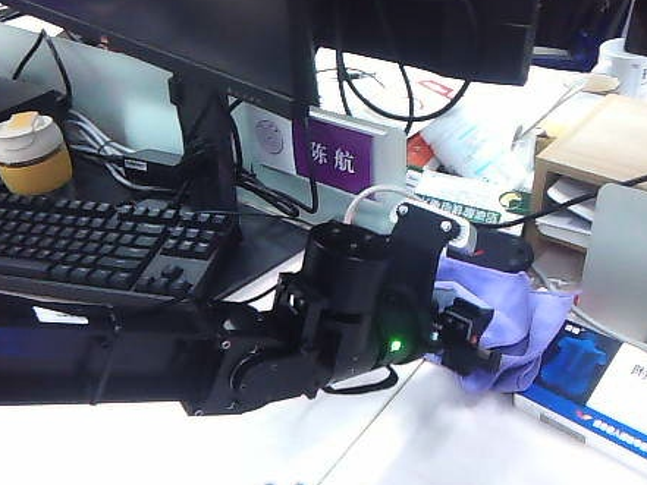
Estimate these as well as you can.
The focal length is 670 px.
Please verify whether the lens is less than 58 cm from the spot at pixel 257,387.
Yes.
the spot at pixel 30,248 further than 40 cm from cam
Yes.
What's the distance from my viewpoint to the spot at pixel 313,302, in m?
0.434
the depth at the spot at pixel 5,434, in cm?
59.0
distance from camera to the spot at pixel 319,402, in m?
0.597
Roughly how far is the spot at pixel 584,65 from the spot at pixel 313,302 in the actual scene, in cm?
145.1
